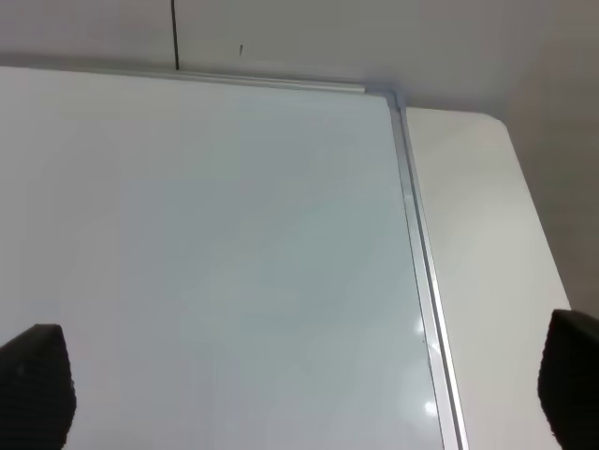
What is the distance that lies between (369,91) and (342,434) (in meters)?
0.412

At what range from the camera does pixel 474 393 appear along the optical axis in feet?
1.459

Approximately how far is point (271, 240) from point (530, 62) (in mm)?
362

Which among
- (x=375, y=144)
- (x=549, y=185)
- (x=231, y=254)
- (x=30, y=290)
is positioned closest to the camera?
(x=30, y=290)

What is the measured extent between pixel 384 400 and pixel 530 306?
17.3cm

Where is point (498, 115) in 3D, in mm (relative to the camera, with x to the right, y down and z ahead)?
(238, -133, 695)

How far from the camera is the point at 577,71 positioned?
2.116 feet

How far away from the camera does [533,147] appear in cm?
73.3

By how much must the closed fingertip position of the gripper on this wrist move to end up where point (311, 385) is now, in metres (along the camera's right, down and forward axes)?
(0.005, 0.090, 0.309)

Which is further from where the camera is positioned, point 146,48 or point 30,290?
point 146,48

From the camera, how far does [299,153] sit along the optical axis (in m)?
0.604

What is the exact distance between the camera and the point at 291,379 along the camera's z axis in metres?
0.431

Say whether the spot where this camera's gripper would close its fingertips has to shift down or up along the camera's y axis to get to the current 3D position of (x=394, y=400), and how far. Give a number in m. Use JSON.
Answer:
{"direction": "down", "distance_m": 0.102}

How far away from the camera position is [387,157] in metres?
0.617

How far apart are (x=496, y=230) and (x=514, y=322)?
107 millimetres

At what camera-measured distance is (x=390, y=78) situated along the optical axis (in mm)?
661

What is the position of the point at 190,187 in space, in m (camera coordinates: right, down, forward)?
(-0.106, -0.037, 0.546)

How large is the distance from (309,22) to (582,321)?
54.9 cm

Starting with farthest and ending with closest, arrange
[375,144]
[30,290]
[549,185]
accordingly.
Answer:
[549,185] → [375,144] → [30,290]

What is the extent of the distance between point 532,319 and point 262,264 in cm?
23.9

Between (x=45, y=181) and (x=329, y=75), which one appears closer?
(x=45, y=181)

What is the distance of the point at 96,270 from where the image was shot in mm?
468

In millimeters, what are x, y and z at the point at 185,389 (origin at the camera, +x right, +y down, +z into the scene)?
(-84, 118, 414)

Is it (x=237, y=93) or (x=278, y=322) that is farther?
(x=237, y=93)

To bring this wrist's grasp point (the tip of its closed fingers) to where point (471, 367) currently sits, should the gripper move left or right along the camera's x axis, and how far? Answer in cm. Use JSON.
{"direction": "right", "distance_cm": 13.3}

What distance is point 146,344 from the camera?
0.432 meters

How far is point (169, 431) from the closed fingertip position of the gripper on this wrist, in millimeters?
308
